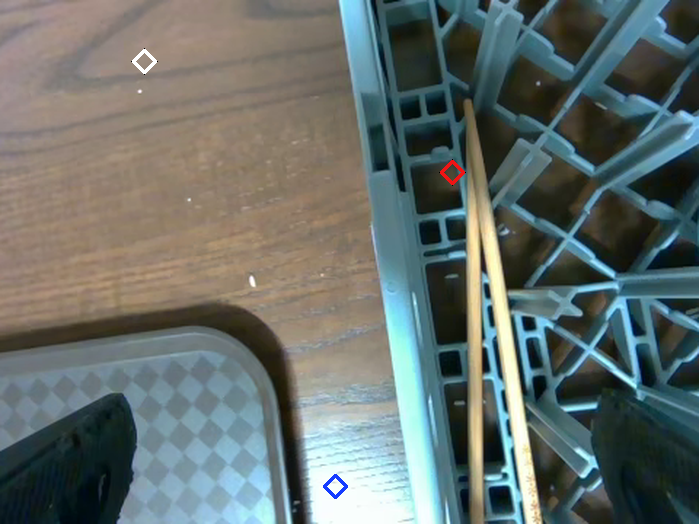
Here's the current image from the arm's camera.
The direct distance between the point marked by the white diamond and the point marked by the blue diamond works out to 27.9 centimetres.
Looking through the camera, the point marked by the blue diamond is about 25.7 centimetres away.
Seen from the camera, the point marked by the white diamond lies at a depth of 29.5 centimetres.
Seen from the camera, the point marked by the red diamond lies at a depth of 25.2 centimetres.
